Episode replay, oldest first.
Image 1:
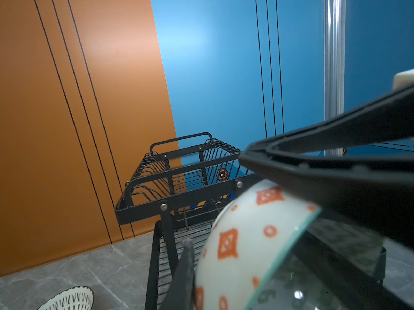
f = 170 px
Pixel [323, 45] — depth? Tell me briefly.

The depth at pixel [323, 45] is 0.63 m.

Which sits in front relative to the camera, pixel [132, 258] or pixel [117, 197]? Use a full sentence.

Comparing pixel [132, 258] and pixel [117, 197], the smaller distance from the camera belongs to pixel [132, 258].

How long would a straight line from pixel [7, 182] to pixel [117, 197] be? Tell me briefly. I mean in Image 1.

Pixel [7, 182] and pixel [117, 197] sit about 0.28 m from each other.

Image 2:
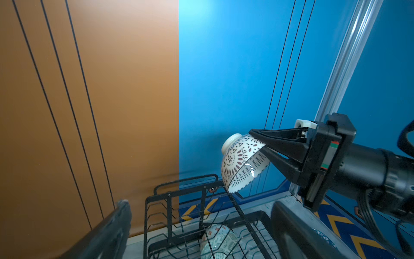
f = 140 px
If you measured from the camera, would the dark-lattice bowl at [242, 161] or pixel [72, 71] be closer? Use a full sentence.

Looking at the dark-lattice bowl at [242, 161] and pixel [72, 71], the camera sits closer to the dark-lattice bowl at [242, 161].

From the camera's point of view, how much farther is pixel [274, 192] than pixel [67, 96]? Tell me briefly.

The range offset of pixel [274, 192] beyond pixel [67, 96] is 0.40 m.

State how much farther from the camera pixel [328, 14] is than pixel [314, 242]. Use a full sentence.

Pixel [328, 14] sits deeper in the scene than pixel [314, 242], by 0.38 m.

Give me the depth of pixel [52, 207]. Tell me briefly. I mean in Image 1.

Pixel [52, 207] appears at a camera distance of 0.51 m.

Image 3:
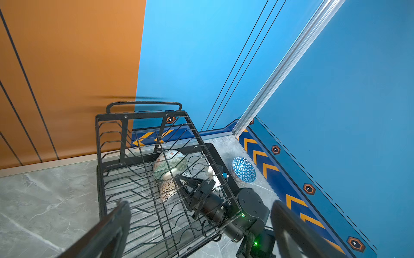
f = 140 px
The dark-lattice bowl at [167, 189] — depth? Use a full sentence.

The dark-lattice bowl at [167, 189] has a depth from the camera of 0.40 m.

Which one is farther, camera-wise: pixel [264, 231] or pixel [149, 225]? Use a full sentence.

When pixel [264, 231] and pixel [149, 225] are compared by camera distance, the farther is pixel [149, 225].

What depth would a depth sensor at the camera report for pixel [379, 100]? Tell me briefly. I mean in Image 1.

The camera sees pixel [379, 100] at a depth of 0.06 m.

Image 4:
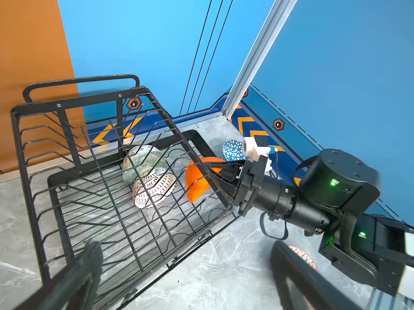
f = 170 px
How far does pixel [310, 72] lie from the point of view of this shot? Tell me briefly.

The camera sees pixel [310, 72] at a depth of 0.58 m.

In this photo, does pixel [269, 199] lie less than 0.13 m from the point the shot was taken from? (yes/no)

no

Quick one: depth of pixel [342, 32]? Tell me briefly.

The range from the camera to pixel [342, 32] is 0.50 m.

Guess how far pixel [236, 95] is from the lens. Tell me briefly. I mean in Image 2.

From the lens, pixel [236, 95] is about 0.45 m away.

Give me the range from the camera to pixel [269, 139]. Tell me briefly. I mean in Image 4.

Pixel [269, 139] lies at roughly 0.75 m from the camera.

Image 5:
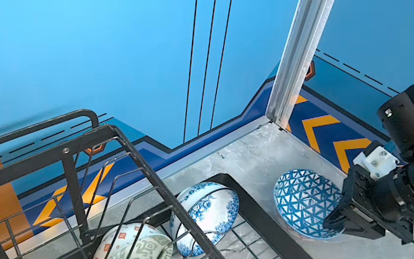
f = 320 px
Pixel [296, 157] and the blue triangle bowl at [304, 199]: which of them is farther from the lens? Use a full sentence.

Seen from the camera, of pixel [296, 157] and the blue triangle bowl at [304, 199] the further one is pixel [296, 157].

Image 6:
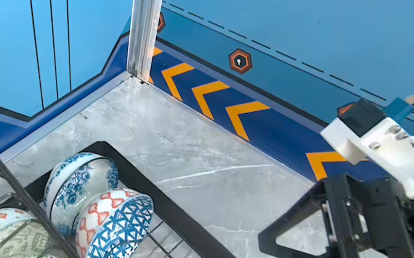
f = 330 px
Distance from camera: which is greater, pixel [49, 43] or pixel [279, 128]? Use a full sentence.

Of pixel [49, 43] and pixel [279, 128], the more distant from the viewpoint is pixel [279, 128].

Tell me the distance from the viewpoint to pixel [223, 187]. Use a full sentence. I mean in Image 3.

Seen from the camera, pixel [223, 187] lies at a depth of 0.30 m.

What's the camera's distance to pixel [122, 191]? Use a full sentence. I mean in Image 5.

Relative to the camera, pixel [122, 191] sits at a depth of 0.59 m.

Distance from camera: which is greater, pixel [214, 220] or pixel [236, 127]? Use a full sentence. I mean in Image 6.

As for pixel [214, 220] and pixel [236, 127], the farther away is pixel [236, 127].

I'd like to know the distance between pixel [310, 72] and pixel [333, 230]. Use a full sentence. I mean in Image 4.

The segment joining pixel [310, 72] and pixel [333, 230] has a length of 0.49 m.

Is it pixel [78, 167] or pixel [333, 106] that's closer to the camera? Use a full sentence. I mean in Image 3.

Between pixel [78, 167] and pixel [333, 106], the one more in the foreground is pixel [78, 167].

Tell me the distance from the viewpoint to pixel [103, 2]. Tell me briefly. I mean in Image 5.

Along the camera's viewing axis, pixel [103, 2] is 0.40 m out.

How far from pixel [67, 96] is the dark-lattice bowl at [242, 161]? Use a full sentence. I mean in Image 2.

The 3D distance between the dark-lattice bowl at [242, 161] and pixel [67, 96] comes to 0.38 m.

